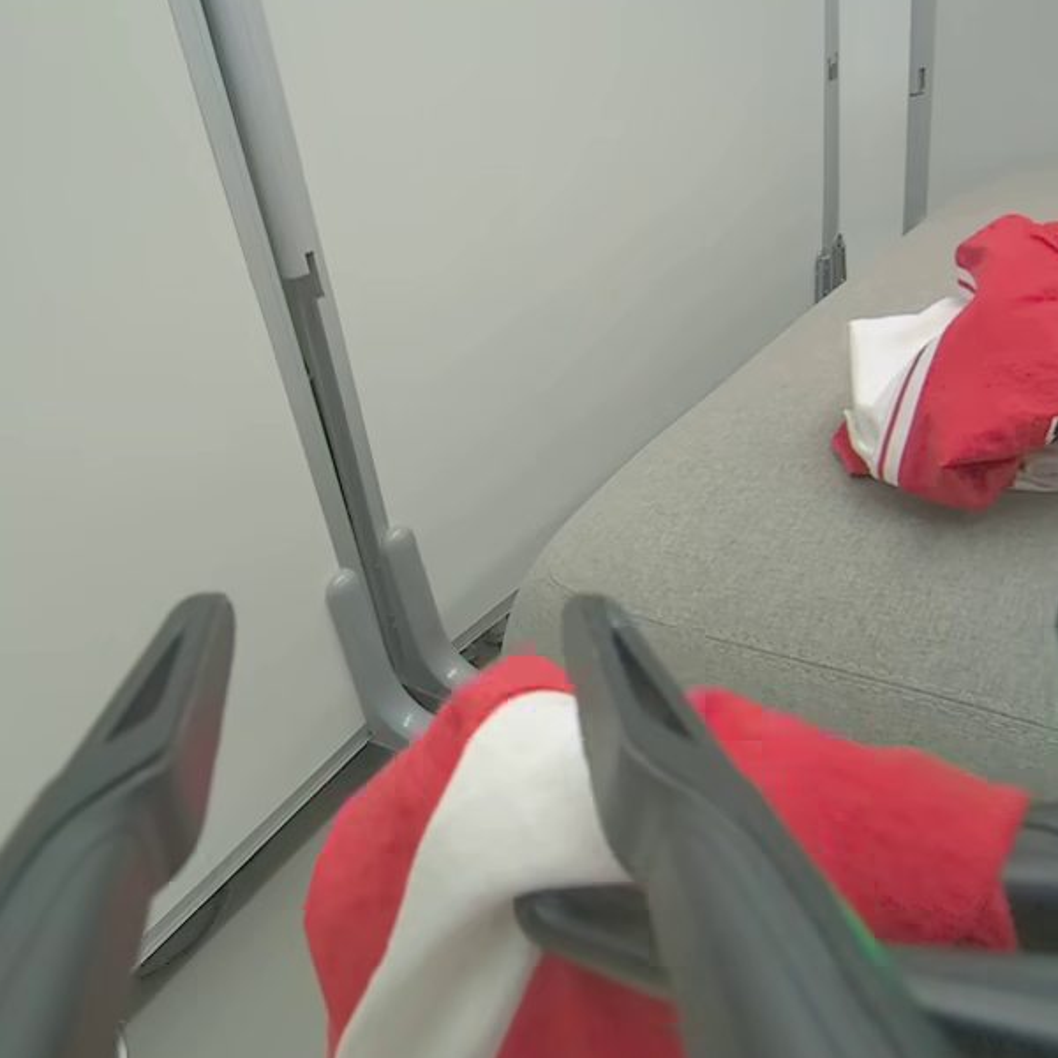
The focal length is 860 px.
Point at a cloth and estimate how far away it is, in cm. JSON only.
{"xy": [1030, 388], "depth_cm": 37.7}
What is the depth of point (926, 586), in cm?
39.5
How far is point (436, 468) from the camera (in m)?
0.83
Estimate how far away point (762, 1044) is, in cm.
5.6
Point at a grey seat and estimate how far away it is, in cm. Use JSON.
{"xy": [826, 596], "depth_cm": 41.5}
